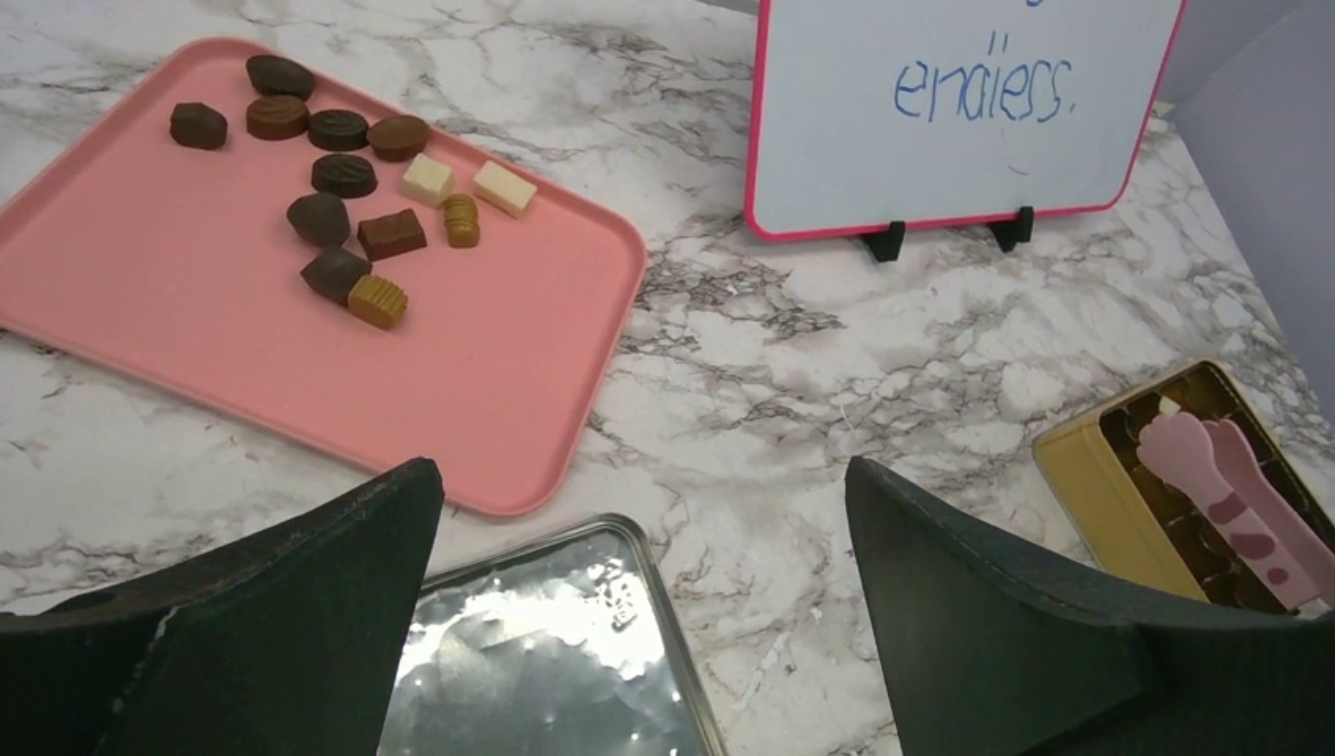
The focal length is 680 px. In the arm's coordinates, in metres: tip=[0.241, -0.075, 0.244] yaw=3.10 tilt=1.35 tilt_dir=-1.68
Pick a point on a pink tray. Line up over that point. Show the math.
Pink tray: pixel (155, 255)
Going straight down, the gripper lands at: (510, 620)
Gap right in the picture ≈ -0.205 m
Gap up in the picture ≈ 0.175 m
Picture right, in the arm's axes = (cos(yaw), sin(yaw)) = (cos(3.10), sin(3.10)) = (-0.999, 0.042)
Picture up, in the arm's axes = (-sin(yaw), cos(yaw)) = (-0.042, -0.999)
Move = gap right × picture right + gap up × picture up = -0.205 × (-0.999, 0.042) + 0.175 × (-0.042, -0.999) = (0.197, -0.183) m
New position = tip + move = (0.241, -0.075) + (0.197, -0.183) = (0.438, -0.258) m
Distance to move = √(0.197² + (-0.183)²) = 0.269 m
Already lined up (within 0.02 m)? 0.269 ≥ 0.02, so no
